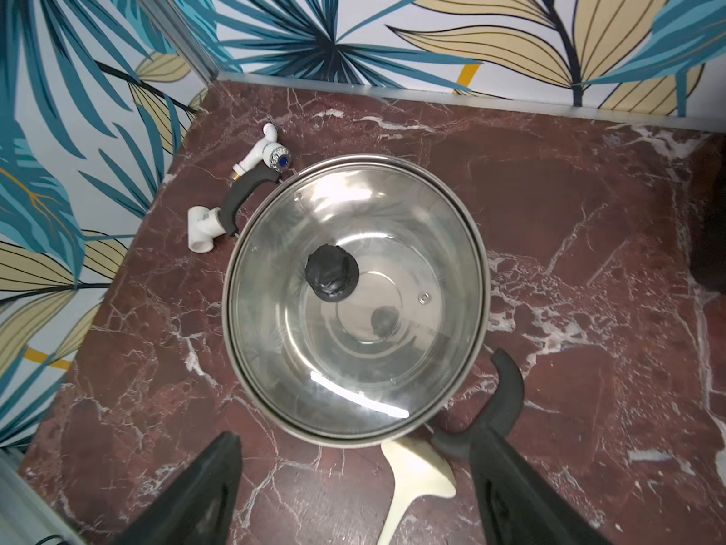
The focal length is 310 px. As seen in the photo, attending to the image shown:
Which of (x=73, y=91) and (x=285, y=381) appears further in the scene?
(x=73, y=91)

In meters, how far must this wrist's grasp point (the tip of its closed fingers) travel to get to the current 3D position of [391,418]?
0.194

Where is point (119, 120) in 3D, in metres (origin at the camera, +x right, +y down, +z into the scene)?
(-0.424, -0.247, 0.513)

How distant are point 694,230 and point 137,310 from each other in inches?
29.18

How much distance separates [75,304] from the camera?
52.8cm

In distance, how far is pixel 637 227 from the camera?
0.351 m

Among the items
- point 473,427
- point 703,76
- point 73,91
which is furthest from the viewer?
point 73,91

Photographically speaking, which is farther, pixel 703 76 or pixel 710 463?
pixel 703 76

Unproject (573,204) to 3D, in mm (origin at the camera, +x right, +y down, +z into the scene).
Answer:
(251, -76, 373)

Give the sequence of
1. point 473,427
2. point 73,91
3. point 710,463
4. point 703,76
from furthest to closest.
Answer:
point 73,91
point 703,76
point 710,463
point 473,427

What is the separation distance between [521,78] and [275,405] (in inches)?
19.07

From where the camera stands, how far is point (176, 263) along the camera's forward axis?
49.2 cm

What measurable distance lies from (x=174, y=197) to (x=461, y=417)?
55.5 cm

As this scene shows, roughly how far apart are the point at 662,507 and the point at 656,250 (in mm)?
231

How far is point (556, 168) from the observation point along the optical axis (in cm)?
38.9

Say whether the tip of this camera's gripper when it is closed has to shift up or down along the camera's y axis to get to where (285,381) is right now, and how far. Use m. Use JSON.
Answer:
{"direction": "down", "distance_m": 0.061}

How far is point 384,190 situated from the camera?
0.328 m

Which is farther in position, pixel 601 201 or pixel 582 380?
pixel 601 201

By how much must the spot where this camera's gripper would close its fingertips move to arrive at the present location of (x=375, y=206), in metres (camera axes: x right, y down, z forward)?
(0.016, -0.119, 0.251)

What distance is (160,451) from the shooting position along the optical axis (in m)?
0.413

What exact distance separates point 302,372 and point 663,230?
0.431 meters

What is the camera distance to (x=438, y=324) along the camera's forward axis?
0.370 metres

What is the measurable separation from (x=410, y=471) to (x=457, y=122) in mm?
417

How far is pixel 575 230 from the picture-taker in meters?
0.364

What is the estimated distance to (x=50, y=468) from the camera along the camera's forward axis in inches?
17.53

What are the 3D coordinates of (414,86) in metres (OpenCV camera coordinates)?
(0.082, -0.277, 0.487)

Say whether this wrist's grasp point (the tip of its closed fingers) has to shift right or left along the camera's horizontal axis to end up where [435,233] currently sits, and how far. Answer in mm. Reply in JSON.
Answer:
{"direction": "right", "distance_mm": 77}
